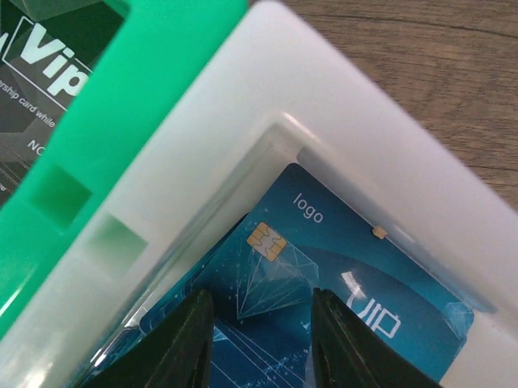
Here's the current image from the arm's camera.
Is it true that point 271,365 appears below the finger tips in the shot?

yes

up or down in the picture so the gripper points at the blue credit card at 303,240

up

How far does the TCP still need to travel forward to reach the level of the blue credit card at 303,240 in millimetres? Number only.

16

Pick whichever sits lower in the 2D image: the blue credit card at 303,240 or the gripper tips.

the gripper tips

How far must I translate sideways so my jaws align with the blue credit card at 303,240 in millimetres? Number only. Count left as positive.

-13

